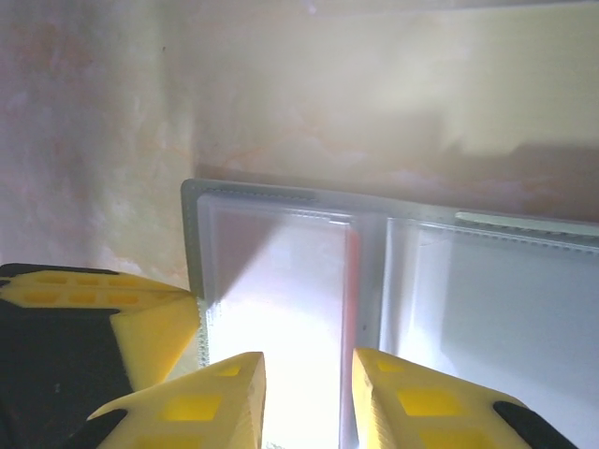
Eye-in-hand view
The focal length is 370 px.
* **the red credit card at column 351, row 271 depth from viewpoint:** 4 inches
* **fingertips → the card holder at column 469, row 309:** 2 inches
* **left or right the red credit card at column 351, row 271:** Right
